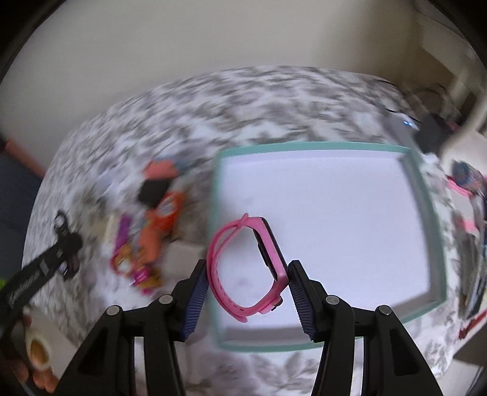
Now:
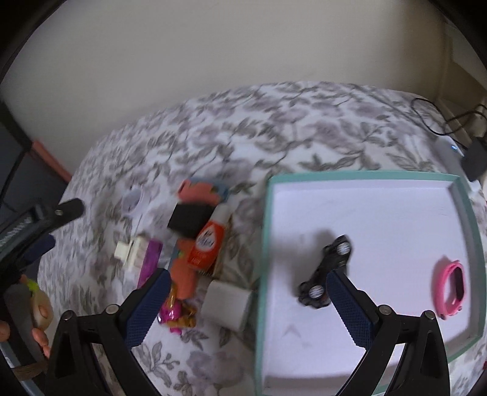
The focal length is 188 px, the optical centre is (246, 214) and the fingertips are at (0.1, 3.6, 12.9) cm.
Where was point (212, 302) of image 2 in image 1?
[174, 261]
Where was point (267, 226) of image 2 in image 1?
[218, 193]
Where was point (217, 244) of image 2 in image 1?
[176, 211]
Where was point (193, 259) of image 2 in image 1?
[156, 224]
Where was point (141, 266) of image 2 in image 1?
[115, 240]
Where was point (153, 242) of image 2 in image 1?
[125, 217]
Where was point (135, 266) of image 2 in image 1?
[110, 241]
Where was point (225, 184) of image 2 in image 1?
[184, 160]
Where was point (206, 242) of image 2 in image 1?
[165, 210]
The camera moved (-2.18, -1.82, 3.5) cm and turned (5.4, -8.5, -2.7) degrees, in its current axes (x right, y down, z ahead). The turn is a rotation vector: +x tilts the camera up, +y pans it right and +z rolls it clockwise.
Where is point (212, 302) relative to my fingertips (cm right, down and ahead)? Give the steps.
In image 1: (174, 261)
Lens distortion: too large to triangulate
Estimated depth ≈ 16.5 cm
Right of the camera ≈ -3.3 cm
Down from the camera ≈ 8.4 cm
From the fingertips = (right, down, depth) - fingertips = (-3.3, 8.4, 16.5) - (0.1, 3.6, 12.9) = (-3.4, 4.8, 3.6) cm
Is that point where the fingertips would close? no
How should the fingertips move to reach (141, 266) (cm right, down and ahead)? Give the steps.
In image 1: (115, 240)
Lens distortion: too large to triangulate
Estimated depth ≈ 22.0 cm
Right of the camera ≈ -14.3 cm
Down from the camera ≈ 7.0 cm
From the fingertips = (right, down, depth) - fingertips = (-14.3, 7.0, 22.0) - (0.1, 3.6, 12.9) = (-14.4, 3.4, 9.1) cm
Is that point where the fingertips would close? no
